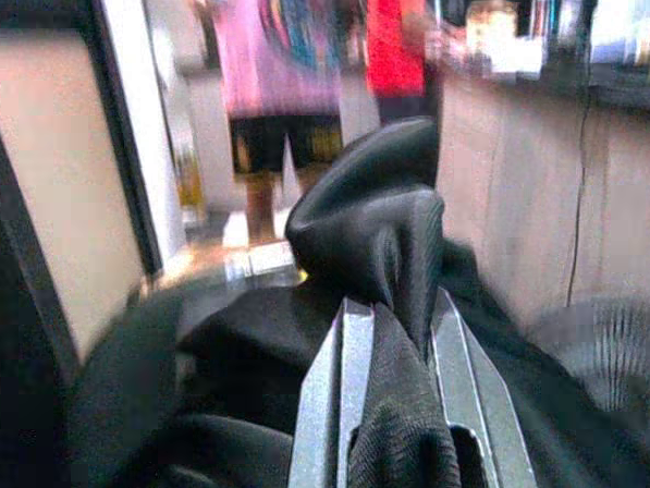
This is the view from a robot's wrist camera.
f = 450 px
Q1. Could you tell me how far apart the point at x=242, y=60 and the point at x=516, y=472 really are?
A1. 118.3 centimetres.

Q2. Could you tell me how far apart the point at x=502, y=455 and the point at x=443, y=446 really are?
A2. 0.9 centimetres.

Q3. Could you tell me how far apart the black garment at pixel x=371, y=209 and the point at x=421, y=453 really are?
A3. 6.2 centimetres.

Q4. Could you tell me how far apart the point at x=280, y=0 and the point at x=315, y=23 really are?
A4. 10.0 centimetres.

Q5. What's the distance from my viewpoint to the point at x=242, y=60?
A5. 111.2 centimetres.

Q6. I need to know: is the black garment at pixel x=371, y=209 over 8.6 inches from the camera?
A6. Nope.

